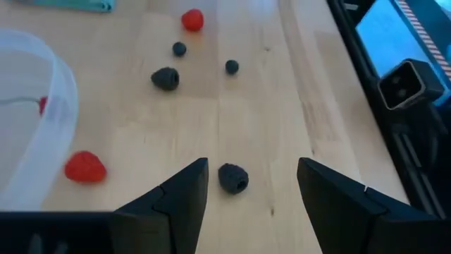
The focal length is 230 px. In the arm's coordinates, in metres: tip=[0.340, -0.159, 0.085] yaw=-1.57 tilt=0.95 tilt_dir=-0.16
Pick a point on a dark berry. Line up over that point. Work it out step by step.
Dark berry: at (234, 177)
Where the gripper would land: (218, 211)
Error right in the image ~ 0.009 m
Error up in the image ~ 0.022 m
Image right, in the arm's axes = (cos(yaw), sin(yaw)) = (cos(-1.57), sin(-1.57)) = (0.001, -1.000)
Image up, in the arm's axes = (-sin(yaw), cos(yaw)) = (1.000, 0.001)
Move = error right * image right + error up * image up = 0.009 * (0.001, -1.000) + 0.022 * (1.000, 0.001) = (0.022, -0.009) m
New position = tip + move = (0.340, -0.159) + (0.022, -0.009) = (0.362, -0.168) m
Distance to move = sqrt(0.022**2 + (-0.009)**2) = 0.024 m
Lined up to begin with (within 0.02 m)? 0.024 >= 0.02, so no
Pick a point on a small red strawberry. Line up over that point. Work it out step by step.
Small red strawberry: at (85, 170)
Where the gripper would land: (218, 211)
Error right in the image ~ -0.101 m
Error up in the image ~ 0.023 m
Image right, in the arm's axes = (cos(yaw), sin(yaw)) = (cos(-1.57), sin(-1.57)) = (0.001, -1.000)
Image up, in the arm's axes = (-sin(yaw), cos(yaw)) = (1.000, 0.001)
Move = error right * image right + error up * image up = -0.101 * (0.001, -1.000) + 0.023 * (1.000, 0.001) = (0.023, 0.101) m
New position = tip + move = (0.340, -0.159) + (0.023, 0.101) = (0.363, -0.058) m
Distance to move = sqrt(0.023**2 + 0.101**2) = 0.104 m
Lined up to begin with (within 0.02 m)? 0.104 >= 0.02, so no
